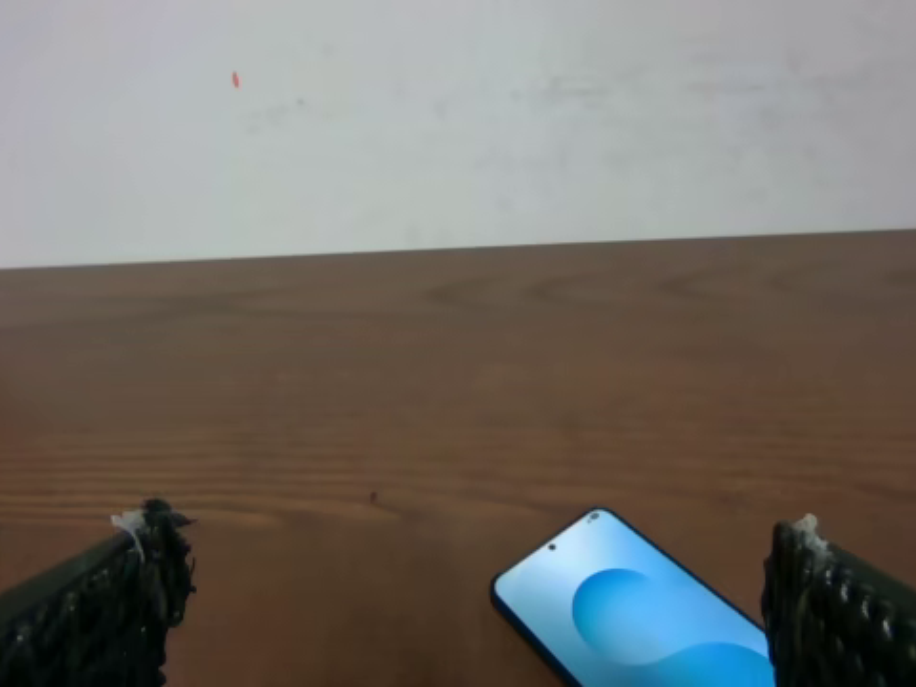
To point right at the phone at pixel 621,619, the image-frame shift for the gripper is down.
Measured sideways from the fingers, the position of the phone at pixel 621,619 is 5.9 centimeters right.
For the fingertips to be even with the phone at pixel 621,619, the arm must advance 10.8 centimeters.
